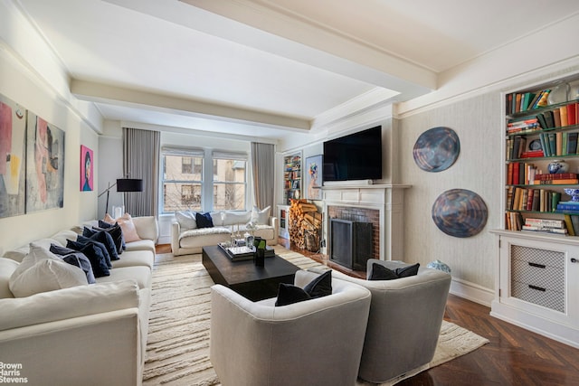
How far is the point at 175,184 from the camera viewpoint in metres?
6.02

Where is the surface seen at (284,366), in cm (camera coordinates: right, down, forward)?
(-2, 79, 111)

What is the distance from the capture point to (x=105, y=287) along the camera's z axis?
1.32 meters

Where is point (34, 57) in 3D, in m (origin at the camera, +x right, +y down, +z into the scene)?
(-2.34, -1.24, 2.25)

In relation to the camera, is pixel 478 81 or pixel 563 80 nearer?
pixel 563 80

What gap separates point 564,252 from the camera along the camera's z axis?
81.6 inches

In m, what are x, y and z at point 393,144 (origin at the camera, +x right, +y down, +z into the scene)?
(1.53, -0.72, 3.62)

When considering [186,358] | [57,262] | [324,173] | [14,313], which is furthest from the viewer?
[324,173]

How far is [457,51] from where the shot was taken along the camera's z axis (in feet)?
8.71

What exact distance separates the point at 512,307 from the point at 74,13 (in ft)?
15.5

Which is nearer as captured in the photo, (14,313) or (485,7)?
(14,313)

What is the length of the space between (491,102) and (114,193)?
258 inches

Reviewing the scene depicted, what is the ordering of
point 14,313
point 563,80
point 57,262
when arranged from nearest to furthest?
1. point 14,313
2. point 57,262
3. point 563,80

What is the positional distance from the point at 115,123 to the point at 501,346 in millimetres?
6838

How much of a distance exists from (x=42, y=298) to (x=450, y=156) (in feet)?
12.5

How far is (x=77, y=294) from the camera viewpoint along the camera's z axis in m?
1.24

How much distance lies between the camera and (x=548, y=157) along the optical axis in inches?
89.5

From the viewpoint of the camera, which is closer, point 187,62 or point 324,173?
point 187,62

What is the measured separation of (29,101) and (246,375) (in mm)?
3002

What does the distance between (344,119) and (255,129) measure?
2.26 meters

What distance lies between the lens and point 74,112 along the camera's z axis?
11.4ft

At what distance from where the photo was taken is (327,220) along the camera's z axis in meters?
4.71

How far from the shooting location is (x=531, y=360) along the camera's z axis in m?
1.85
